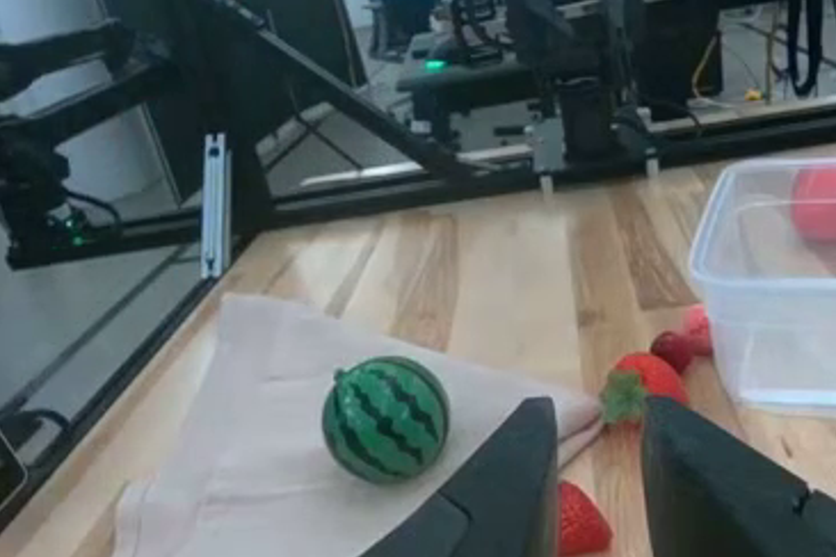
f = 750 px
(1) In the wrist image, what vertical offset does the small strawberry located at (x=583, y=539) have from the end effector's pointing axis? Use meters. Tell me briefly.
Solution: Around 0.150 m down, I think.
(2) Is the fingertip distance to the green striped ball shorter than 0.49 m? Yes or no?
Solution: yes
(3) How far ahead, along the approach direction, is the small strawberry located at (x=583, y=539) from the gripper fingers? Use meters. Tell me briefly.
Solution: 0.160 m from the fingertips.
